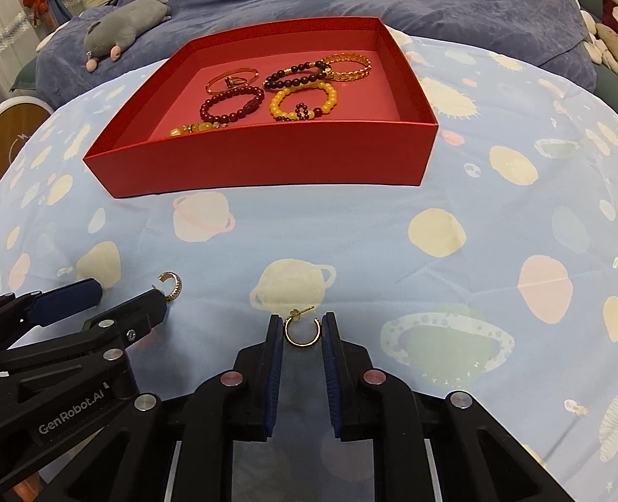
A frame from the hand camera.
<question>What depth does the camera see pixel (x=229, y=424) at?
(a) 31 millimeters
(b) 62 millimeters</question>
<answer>b</answer>
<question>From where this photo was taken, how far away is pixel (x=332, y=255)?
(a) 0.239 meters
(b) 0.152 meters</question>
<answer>b</answer>
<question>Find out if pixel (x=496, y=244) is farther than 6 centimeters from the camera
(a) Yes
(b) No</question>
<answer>a</answer>
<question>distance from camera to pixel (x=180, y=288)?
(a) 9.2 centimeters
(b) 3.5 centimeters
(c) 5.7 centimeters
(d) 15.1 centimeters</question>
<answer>d</answer>
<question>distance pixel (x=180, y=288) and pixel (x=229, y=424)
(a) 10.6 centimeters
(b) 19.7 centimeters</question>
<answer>a</answer>
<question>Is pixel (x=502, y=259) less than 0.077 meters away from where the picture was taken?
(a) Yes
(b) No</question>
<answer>b</answer>
